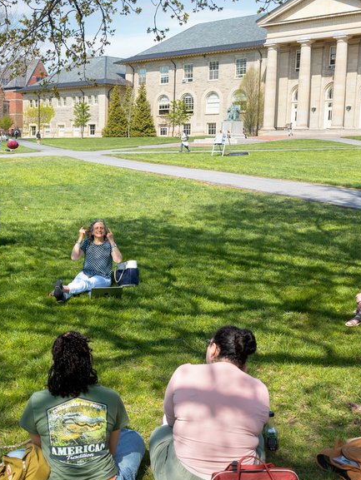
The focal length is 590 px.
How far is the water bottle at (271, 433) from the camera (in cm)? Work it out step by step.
Edge pixels: (269, 409), (276, 451)
Real size ≈ 31.1 cm
Size in the image = √((276 − 269)² + (451 − 409)²) = 43 px
Depth = focal length × real size ÷ size in the image = 590 × 31.1 ÷ 43 = 426.7 cm
